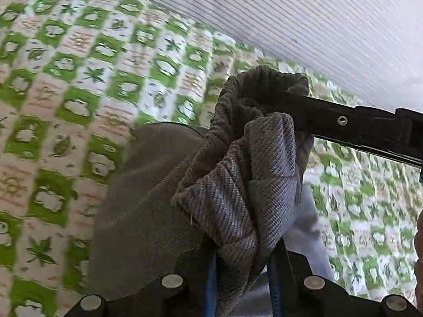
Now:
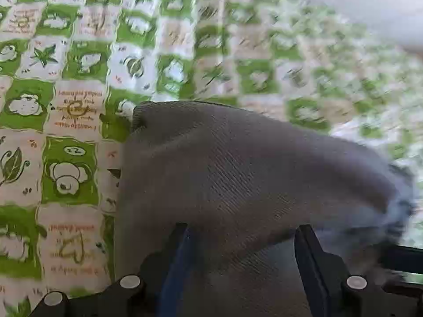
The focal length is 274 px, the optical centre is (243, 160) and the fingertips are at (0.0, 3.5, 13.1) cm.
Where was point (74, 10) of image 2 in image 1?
[120, 44]
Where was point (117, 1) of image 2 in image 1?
[153, 45]
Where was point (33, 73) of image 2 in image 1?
[85, 85]
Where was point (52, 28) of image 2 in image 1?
[102, 55]
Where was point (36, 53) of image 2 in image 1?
[89, 71]
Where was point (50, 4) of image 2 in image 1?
[102, 34]
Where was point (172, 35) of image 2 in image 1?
[189, 81]
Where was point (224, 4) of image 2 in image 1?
[234, 61]
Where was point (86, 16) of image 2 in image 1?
[129, 51]
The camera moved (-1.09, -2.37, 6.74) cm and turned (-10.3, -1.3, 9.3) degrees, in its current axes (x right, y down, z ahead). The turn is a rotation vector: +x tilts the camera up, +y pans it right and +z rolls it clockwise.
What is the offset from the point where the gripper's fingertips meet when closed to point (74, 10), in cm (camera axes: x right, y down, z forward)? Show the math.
In image 1: (120, 44)
Lens distortion: too large to triangulate
Estimated depth ~ 16.8 cm
Right of the camera ~ -13.9 cm
Down from the camera ~ -12.3 cm
Offset = (right, down, depth) - fingertips = (-13.9, -12.3, 16.8) - (0.0, 3.5, 13.1) = (-13.9, -15.8, 3.7) cm
Between the fingers? no
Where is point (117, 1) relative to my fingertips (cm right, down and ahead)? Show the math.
In image 1: (153, 45)
Lens distortion: too large to triangulate
Estimated depth ~ 18.9 cm
Right of the camera ~ -10.9 cm
Down from the camera ~ -13.7 cm
Offset = (right, down, depth) - fingertips = (-10.9, -13.7, 18.9) - (0.0, 3.5, 13.1) = (-10.9, -17.2, 5.8) cm
Between the fingers? no
